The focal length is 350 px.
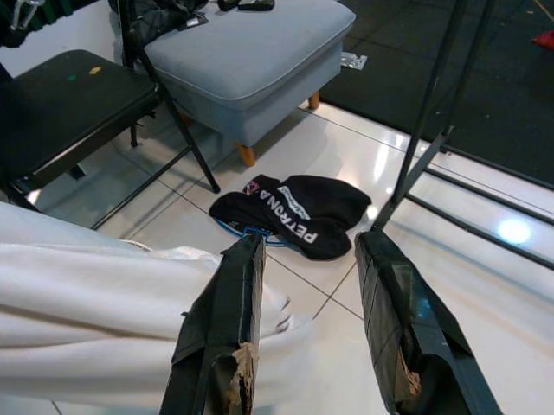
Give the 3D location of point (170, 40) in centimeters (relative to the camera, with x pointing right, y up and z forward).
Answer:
(-28.9, 43.4, 94.3)

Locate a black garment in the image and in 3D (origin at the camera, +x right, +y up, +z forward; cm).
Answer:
(294, 210), at (4.6, -2.7, 91.9)

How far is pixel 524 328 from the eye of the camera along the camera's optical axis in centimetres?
72.7

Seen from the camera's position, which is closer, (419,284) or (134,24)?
(419,284)

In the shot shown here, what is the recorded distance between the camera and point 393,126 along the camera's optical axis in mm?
1123

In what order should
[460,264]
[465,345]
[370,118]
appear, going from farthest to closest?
[370,118], [460,264], [465,345]

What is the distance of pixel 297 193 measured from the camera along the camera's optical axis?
95.0 cm

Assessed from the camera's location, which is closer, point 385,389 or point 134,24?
point 385,389

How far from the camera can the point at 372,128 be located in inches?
44.63

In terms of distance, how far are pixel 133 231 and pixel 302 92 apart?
625 mm

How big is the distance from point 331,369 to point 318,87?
78.0 cm

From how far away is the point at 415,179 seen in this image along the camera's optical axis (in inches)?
32.74

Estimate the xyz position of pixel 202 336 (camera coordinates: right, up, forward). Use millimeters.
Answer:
(-14, -26, 66)

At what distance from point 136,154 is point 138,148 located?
2.9 centimetres

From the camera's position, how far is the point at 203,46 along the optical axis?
2.965ft

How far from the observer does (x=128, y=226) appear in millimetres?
1000

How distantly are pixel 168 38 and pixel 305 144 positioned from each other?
50.1cm

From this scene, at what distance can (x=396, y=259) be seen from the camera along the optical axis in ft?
0.26
